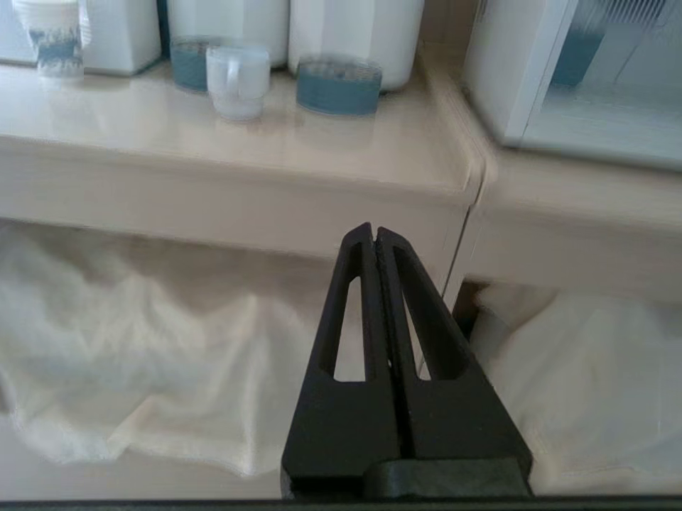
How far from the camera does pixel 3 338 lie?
2.425 ft

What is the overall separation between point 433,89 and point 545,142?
0.206m

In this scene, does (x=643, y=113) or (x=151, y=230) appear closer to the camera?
(x=151, y=230)

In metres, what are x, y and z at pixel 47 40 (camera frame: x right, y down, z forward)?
(-0.369, -0.271, 0.574)

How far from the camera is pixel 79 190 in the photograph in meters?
0.489

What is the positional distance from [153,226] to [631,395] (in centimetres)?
74.8

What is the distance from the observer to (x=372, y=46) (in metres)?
0.673

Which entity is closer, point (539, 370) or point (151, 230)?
point (151, 230)

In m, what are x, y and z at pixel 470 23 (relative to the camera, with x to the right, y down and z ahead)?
(0.281, -0.506, 1.010)

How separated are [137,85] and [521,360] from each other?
0.694 meters

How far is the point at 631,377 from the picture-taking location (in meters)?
0.721

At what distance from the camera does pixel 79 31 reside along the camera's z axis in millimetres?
602

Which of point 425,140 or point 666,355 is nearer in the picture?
point 425,140

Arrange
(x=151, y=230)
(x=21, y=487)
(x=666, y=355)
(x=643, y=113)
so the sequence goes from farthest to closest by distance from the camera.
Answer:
(x=21, y=487) > (x=666, y=355) > (x=643, y=113) > (x=151, y=230)

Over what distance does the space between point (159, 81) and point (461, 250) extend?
486 millimetres

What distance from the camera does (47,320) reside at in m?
0.741

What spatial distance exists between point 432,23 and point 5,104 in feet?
2.715

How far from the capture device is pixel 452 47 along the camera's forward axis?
1.028 metres

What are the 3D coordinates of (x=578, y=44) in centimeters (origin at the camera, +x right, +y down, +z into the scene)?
(31.7, -28.3, 62.2)

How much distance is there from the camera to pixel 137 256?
764 millimetres

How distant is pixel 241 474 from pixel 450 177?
22.46 inches

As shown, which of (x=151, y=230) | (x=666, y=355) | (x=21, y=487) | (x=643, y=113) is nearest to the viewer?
(x=151, y=230)

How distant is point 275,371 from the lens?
73.1 cm
